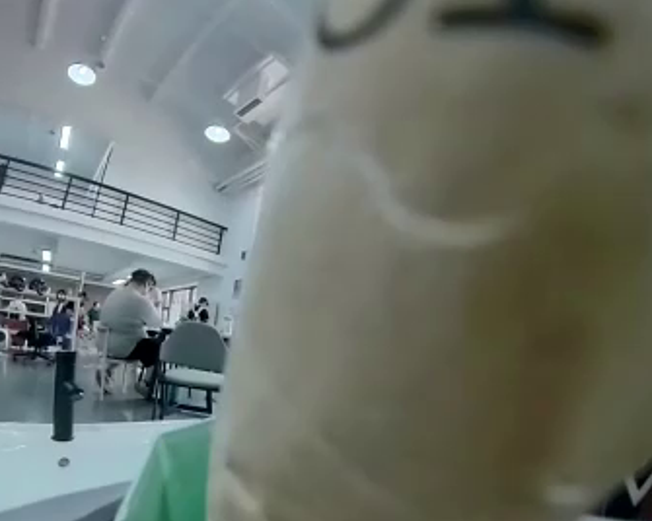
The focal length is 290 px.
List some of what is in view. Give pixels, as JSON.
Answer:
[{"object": "handle", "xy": [505, 232]}]

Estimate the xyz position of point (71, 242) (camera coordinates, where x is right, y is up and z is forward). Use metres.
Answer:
(-4.458, 0.581, 4.143)

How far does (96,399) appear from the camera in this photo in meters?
1.95

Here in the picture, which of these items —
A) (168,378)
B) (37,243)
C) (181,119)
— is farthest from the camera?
(181,119)

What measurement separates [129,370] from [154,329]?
612 millimetres

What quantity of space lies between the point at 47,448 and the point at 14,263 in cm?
578.0

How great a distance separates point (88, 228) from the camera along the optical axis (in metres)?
4.29

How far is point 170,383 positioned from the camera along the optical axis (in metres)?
1.51

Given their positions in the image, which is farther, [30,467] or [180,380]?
[180,380]

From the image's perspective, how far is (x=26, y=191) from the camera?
11.815ft

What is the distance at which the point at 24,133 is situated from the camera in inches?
138.66

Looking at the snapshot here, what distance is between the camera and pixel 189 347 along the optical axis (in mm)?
1478

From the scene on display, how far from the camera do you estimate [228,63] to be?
4.44m

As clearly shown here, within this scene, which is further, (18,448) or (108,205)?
(108,205)

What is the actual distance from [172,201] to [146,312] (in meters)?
4.13

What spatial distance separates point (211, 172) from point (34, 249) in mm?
3945

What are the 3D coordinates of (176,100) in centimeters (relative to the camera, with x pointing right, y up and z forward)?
(-268.7, 322.7, 507.7)

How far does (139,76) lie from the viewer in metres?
4.47
